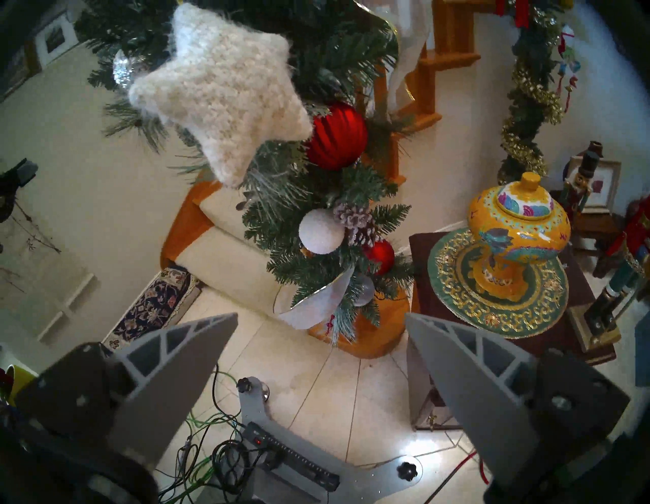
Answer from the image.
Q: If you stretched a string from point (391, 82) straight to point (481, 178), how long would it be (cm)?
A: 109.9 cm
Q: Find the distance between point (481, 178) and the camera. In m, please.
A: 1.090 m
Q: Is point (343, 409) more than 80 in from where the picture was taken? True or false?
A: false
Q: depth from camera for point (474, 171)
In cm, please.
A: 106.1 cm
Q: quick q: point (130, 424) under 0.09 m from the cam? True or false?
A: true
